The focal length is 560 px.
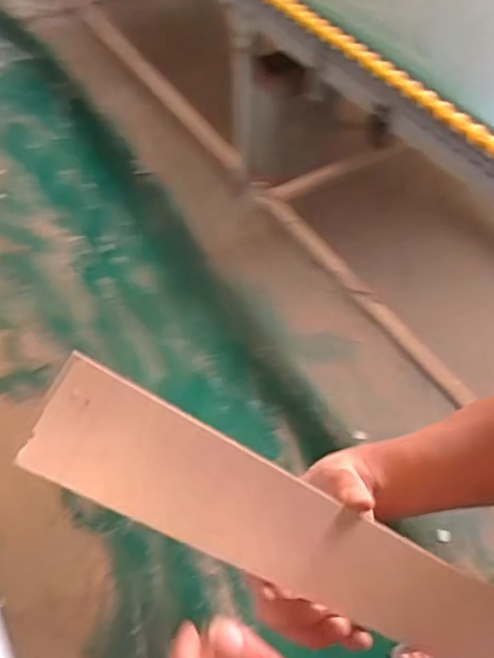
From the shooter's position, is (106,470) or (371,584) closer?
(106,470)

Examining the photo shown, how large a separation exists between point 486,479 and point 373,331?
1.231 m

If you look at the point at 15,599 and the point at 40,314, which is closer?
the point at 15,599

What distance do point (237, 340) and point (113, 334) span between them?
14.15 inches

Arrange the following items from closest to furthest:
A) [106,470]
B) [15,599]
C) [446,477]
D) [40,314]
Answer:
[106,470] < [446,477] < [15,599] < [40,314]

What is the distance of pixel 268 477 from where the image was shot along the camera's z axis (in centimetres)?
35.8

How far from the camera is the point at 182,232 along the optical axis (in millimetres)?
1774

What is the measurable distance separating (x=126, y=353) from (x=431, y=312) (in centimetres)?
101.8

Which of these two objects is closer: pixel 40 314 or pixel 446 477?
pixel 446 477

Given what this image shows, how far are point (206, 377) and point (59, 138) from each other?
1124 mm

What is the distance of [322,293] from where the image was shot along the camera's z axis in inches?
67.97

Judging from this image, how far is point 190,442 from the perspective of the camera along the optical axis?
33.2cm

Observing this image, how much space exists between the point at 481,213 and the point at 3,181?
1686 millimetres

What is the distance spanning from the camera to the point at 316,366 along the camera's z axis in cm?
164.3

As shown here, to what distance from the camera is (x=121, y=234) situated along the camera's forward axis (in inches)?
73.28

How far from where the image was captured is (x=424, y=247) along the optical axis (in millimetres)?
1867

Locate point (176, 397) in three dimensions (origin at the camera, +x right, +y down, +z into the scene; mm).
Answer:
(-193, 185, 1539)

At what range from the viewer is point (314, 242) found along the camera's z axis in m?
1.619

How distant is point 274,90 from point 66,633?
1379 millimetres

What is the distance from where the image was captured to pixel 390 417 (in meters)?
1.545

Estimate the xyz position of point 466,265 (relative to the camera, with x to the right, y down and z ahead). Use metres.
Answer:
(0.744, -0.217, 1.912)

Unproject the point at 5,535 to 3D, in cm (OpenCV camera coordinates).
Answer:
(-57.6, 49.0, 135.0)

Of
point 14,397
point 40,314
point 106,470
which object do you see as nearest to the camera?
point 106,470
